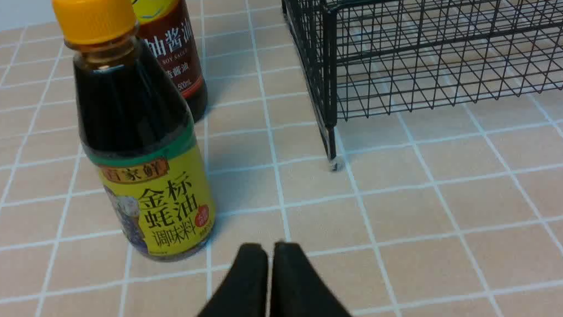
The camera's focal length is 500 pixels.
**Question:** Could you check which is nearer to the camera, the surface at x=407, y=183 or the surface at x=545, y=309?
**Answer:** The surface at x=545, y=309.

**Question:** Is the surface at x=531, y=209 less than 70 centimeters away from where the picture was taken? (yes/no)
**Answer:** yes

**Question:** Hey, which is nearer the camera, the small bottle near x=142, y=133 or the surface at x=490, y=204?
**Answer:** Closer: the small bottle near x=142, y=133

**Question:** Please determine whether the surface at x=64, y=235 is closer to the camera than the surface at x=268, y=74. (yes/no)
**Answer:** yes

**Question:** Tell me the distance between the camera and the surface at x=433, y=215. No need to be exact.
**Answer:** 29 centimeters, roughly.

